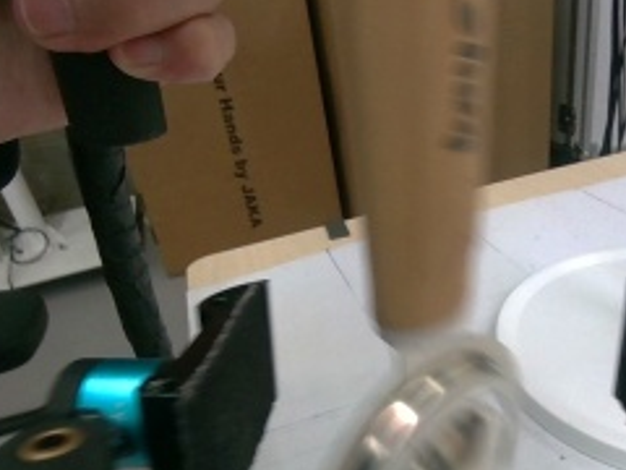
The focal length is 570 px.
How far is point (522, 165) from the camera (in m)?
2.13
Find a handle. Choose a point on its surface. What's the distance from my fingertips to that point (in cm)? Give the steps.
Where the fingertips would meet: pixel (432, 330), depth ≈ 11.2 cm
Handle: pixel (110, 100), depth ≈ 16.4 cm
Forward = object depth − fingertip depth = 16.4 − 11.2 = 5.2 cm
Right of the fingertips ≈ -8.9 cm
Down from the fingertips ≈ -6.3 cm
Distance = √(forward² + right² + down²) = √(5.2² + (-8.9)² + (-6.3)²) = 12.1 cm
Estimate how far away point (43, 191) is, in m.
2.37
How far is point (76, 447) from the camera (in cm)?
6.4
